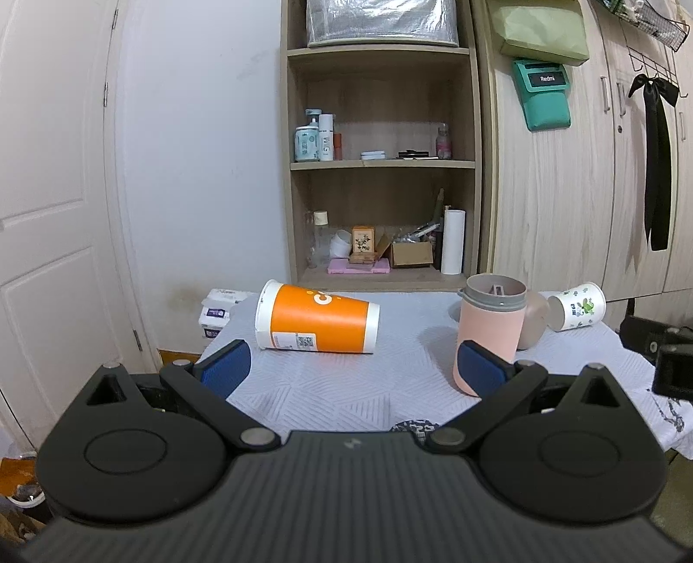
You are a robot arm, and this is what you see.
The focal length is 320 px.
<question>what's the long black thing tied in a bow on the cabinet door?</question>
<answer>A black ribbon</answer>
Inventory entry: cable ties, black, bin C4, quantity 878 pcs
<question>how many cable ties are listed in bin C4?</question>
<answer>878 pcs</answer>
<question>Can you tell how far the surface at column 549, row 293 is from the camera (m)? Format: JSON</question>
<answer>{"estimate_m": 0.509}</answer>
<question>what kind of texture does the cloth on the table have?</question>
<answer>It has a pattern of fine lines running in different directions.</answer>
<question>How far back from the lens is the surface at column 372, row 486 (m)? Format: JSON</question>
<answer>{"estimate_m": 0.048}</answer>
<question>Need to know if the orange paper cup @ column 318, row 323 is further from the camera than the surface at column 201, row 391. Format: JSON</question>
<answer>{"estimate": true}</answer>
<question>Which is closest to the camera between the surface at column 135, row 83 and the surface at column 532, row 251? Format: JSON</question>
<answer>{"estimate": "surface at column 532, row 251"}</answer>
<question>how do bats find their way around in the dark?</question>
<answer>Most bats use echolocation, making calls and listening for the echoes.</answer>
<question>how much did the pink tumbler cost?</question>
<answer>Can't tell from the photo</answer>
